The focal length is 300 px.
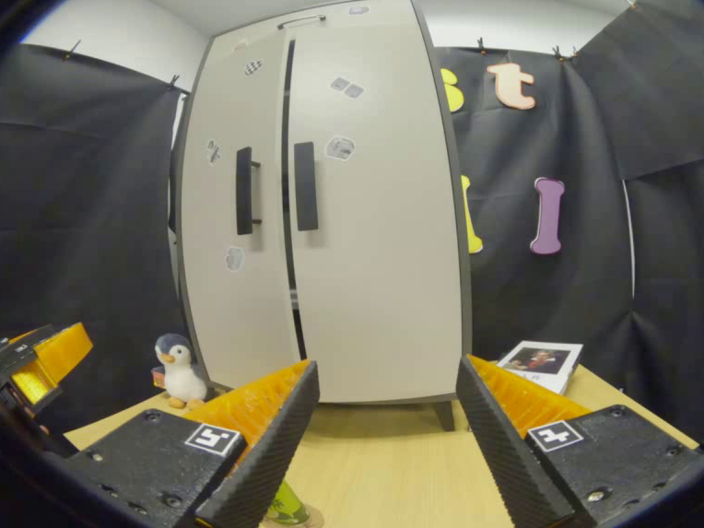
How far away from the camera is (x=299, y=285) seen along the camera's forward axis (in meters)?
0.459

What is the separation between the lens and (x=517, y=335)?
0.899 meters

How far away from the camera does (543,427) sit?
0.220ft

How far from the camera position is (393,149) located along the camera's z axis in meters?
0.412

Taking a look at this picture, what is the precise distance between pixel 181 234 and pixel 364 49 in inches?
21.51

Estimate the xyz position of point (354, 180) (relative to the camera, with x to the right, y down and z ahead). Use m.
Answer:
(0.002, -0.142, 0.425)

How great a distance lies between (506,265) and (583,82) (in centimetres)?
98.7

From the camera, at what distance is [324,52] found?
414 mm

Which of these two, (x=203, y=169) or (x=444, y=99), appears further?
(x=203, y=169)

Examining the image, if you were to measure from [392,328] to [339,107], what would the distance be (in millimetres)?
411

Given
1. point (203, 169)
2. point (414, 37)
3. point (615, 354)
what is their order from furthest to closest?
point (615, 354) > point (203, 169) > point (414, 37)

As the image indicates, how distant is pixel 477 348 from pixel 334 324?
0.705m

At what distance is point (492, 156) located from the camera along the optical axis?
0.825m

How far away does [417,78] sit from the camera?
0.394 metres

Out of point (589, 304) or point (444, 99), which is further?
point (589, 304)

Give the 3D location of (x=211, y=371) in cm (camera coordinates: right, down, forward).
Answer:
(-30.4, 26.3, 54.4)

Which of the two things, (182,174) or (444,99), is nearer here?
(444,99)

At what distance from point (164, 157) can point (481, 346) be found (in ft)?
4.781

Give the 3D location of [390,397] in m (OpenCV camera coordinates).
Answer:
(0.060, 0.260, 0.455)

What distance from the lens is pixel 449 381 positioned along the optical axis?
43.9cm

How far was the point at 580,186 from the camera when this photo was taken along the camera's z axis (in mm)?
772

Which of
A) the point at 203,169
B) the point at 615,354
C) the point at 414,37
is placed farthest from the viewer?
the point at 615,354

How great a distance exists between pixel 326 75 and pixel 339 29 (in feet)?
0.505
